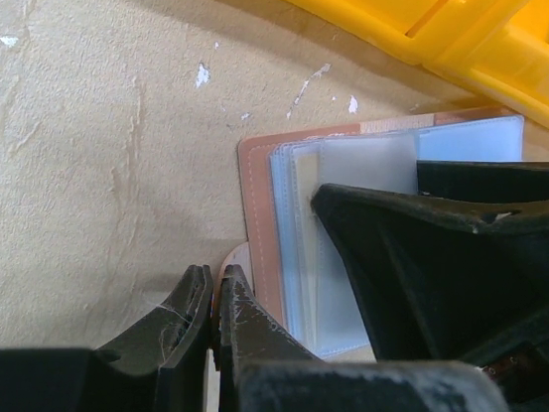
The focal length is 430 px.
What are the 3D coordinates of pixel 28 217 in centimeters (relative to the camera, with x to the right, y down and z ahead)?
(-8.1, 0.4, 13.3)

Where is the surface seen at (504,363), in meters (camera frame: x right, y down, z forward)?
(0.057, 0.039, 0.111)

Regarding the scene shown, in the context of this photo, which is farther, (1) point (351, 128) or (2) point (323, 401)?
(1) point (351, 128)

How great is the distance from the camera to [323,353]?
196mm

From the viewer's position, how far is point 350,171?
0.187m

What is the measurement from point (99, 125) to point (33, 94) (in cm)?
2.2

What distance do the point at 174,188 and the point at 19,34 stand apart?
7.0cm

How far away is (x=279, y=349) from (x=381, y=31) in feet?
0.399

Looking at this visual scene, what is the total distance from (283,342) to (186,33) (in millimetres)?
117

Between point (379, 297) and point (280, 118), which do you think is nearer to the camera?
point (379, 297)

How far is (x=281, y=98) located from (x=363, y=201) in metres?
0.056

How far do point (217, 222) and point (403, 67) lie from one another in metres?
0.115

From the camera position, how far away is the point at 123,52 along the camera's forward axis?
5.56 inches

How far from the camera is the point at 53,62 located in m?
0.131

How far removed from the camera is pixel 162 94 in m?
0.150

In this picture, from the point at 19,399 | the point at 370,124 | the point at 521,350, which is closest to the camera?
the point at 19,399

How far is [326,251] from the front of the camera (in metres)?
0.190

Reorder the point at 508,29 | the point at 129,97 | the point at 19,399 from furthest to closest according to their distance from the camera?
the point at 508,29 > the point at 129,97 > the point at 19,399

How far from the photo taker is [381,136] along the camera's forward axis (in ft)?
0.632

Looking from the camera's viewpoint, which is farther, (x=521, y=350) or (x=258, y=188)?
(x=258, y=188)

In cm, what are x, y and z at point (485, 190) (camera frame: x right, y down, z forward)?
(8.1, -0.6, 17.0)

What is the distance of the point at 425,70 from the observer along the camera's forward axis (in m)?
0.210

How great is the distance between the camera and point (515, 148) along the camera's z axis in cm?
22.9
